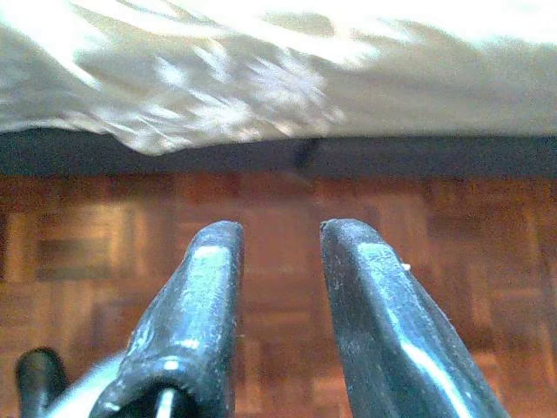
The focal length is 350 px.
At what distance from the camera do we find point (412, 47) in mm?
336

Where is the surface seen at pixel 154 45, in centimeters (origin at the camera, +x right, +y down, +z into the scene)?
(-11.1, -14.8, 31.1)

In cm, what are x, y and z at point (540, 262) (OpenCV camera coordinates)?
(63.8, 12.6, 84.2)

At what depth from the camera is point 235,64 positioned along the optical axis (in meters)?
0.331

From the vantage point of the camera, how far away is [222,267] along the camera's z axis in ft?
0.225

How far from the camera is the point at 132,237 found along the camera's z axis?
70.3 cm

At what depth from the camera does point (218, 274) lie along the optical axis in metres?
0.067

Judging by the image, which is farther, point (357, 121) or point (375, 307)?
point (357, 121)

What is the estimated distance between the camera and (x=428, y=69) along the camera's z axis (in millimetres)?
357

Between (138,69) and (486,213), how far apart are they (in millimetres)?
833

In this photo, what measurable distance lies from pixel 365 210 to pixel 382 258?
74.7 cm

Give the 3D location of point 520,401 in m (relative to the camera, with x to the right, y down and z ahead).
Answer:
(0.564, 0.442, 0.809)

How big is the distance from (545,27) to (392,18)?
0.158 meters

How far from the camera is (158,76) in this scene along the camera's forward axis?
1.099 feet

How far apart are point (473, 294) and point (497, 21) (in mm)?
674

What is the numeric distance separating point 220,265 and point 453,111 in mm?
434

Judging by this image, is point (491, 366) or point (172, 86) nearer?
point (172, 86)

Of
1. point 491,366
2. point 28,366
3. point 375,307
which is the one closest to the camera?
point 375,307

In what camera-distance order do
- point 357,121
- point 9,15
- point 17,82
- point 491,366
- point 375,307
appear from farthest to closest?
point 491,366, point 357,121, point 17,82, point 9,15, point 375,307

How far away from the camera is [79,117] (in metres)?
0.385

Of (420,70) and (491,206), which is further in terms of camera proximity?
(491,206)

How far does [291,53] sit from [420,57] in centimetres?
13.1

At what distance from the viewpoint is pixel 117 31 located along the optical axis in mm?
303
